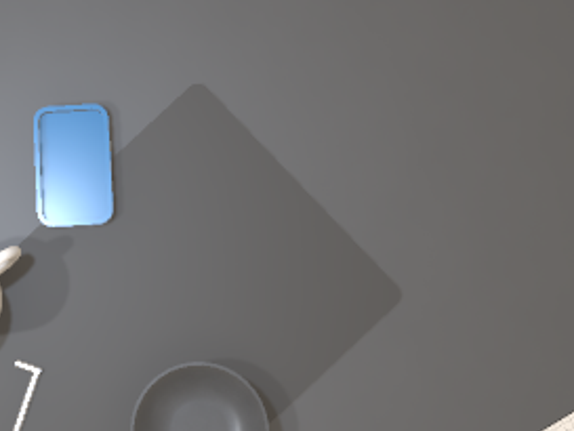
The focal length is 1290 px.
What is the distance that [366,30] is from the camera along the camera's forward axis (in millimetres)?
1221

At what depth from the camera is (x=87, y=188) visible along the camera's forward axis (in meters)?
1.181

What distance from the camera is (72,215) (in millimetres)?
1177

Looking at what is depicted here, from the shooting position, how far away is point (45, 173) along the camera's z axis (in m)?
1.178

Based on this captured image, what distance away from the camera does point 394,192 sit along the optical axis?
1.210 metres
